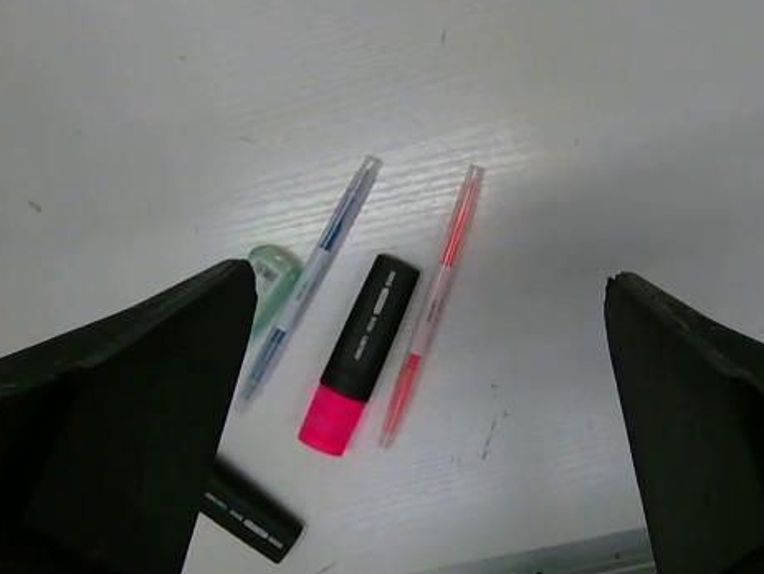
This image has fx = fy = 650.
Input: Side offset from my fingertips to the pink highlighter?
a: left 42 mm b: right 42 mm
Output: a
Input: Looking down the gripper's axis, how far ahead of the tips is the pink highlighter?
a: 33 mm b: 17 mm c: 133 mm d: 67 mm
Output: d
